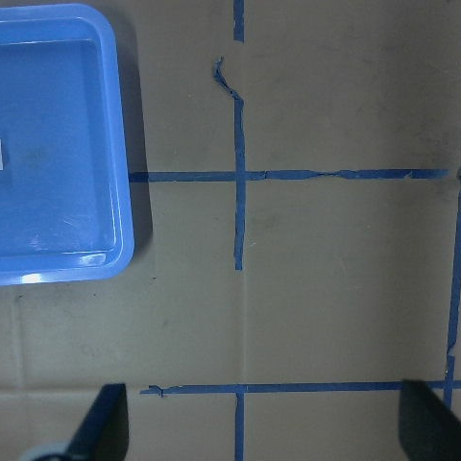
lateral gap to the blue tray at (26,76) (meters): left by 0.216
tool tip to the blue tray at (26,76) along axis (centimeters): 31.2
